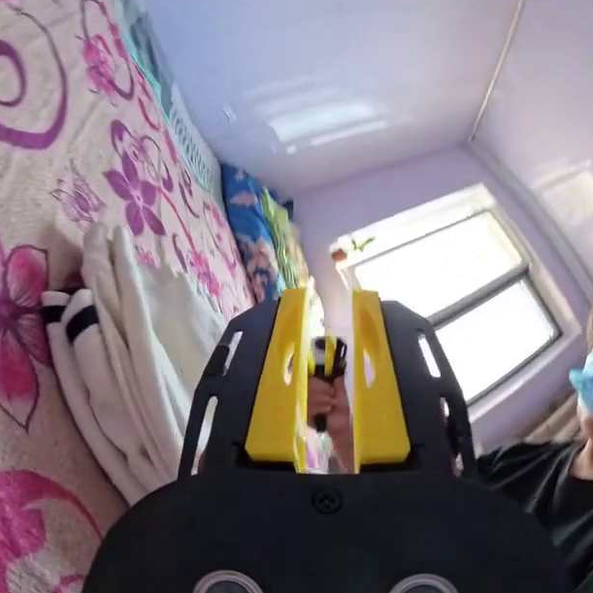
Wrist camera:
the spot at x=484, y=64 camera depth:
122.7 cm.
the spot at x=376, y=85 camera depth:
131.6 cm.
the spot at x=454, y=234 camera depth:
183.4 cm.
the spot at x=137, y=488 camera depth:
14.9 cm.
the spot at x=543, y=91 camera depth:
103.6 cm.
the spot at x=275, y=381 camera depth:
8.2 cm.
